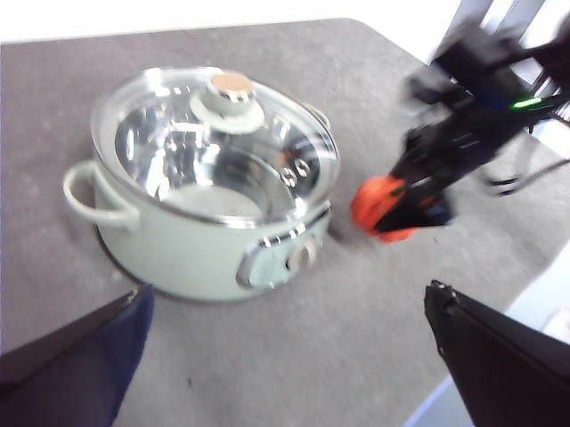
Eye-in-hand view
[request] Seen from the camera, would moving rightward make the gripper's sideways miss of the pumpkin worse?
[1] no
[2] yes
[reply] [1]
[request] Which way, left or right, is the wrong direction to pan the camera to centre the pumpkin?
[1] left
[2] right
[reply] [1]
